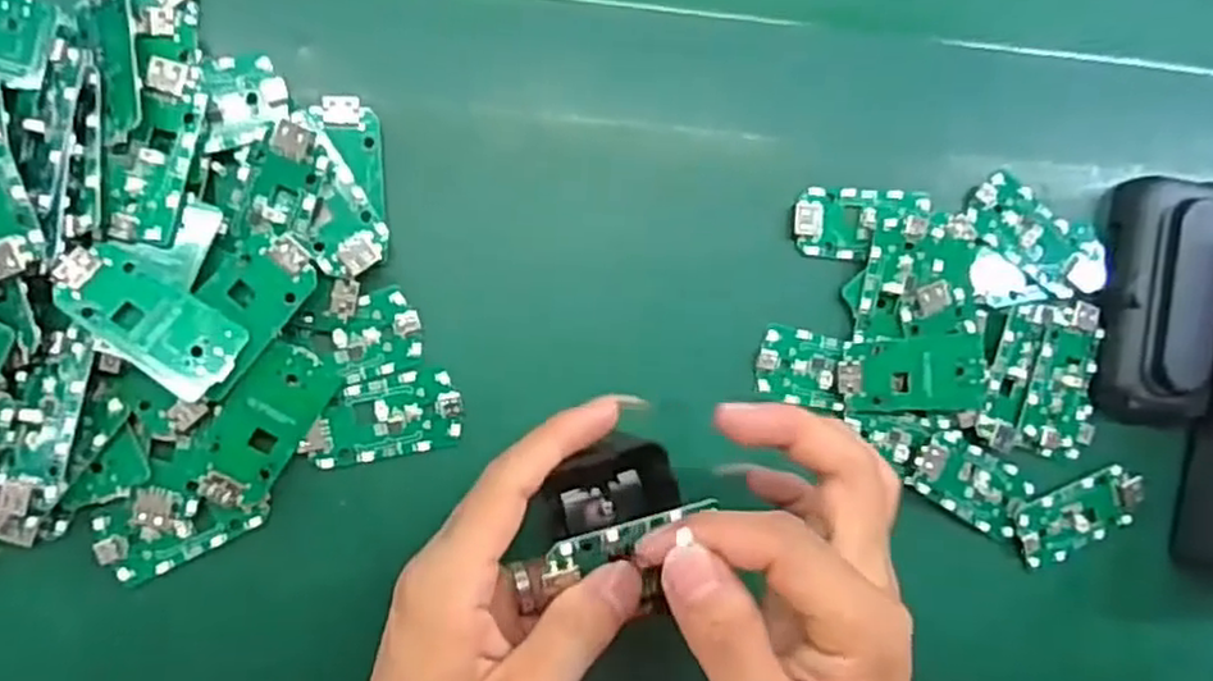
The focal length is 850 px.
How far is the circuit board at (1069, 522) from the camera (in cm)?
38.4
